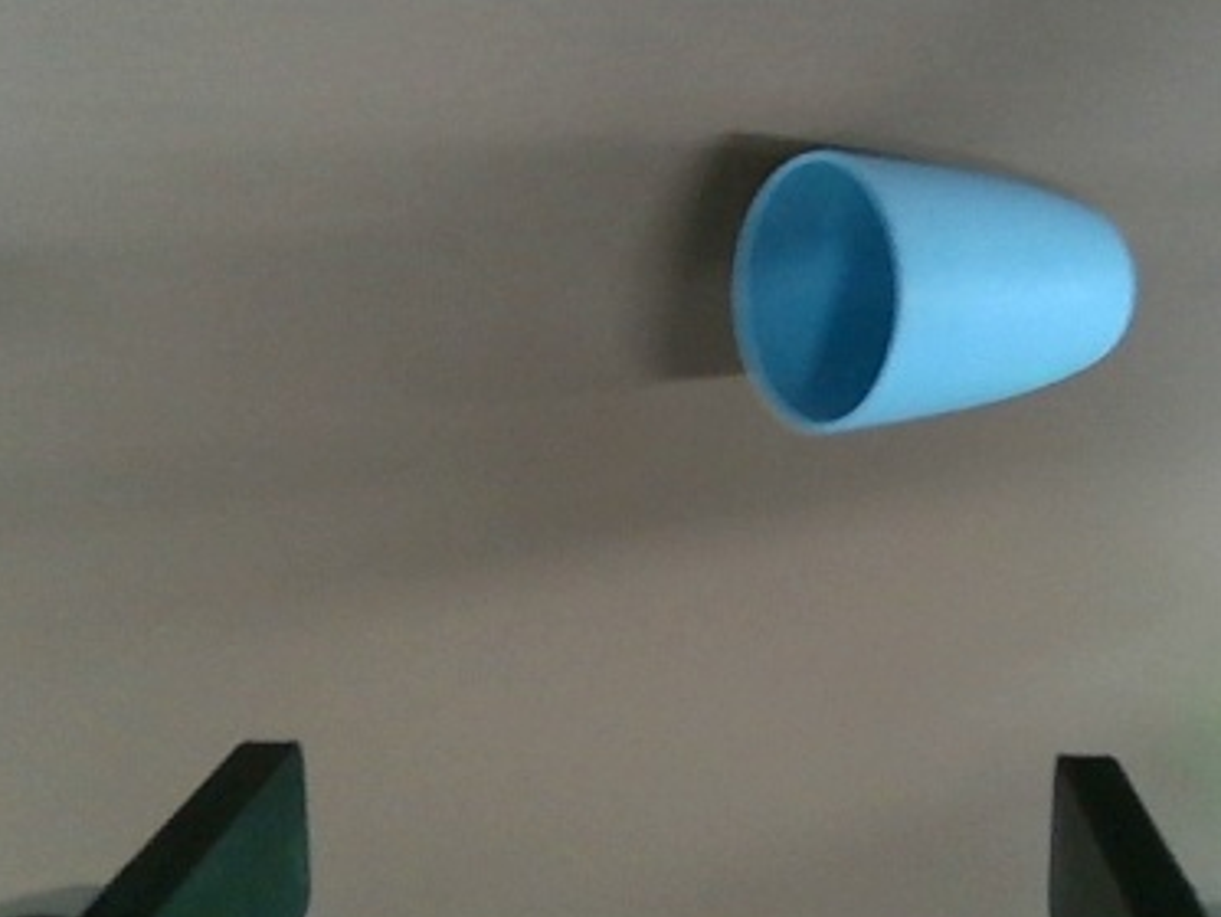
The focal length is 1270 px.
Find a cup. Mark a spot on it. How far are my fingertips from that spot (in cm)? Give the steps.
Where the fingertips would meet: pixel (680, 824), depth ≈ 16.4 cm
Cup: pixel (905, 289), depth ≈ 32.3 cm
Ahead = object depth − fingertip depth = 32.3 − 16.4 = 15.9 cm
Right of the fingertips ≈ 4.7 cm
Down from the fingertips ≈ -7.6 cm
Distance = √(ahead² + right² + down²) = √(15.9² + 4.7² + (-7.6)²) = 18.2 cm
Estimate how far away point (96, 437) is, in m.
0.32
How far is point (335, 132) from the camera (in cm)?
30.8
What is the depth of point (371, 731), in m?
0.40
